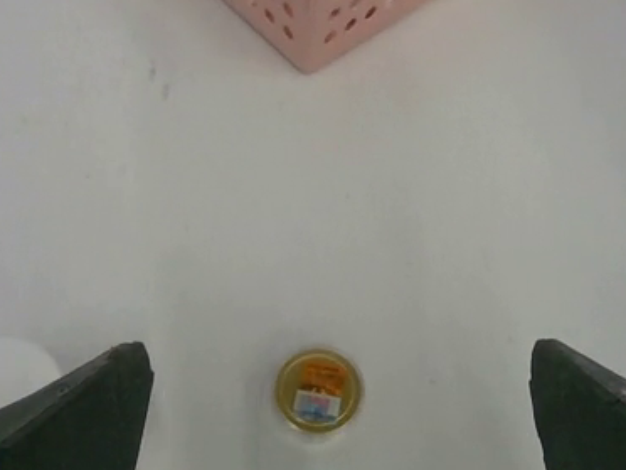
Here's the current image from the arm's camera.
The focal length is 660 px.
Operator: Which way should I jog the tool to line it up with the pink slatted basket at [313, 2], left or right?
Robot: left
